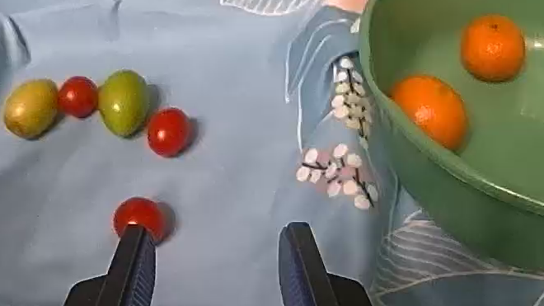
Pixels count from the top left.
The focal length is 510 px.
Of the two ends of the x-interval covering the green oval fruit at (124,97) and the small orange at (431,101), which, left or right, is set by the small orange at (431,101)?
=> right
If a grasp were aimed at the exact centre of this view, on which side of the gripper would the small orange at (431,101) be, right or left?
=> right
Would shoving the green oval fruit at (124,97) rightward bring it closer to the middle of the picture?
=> yes
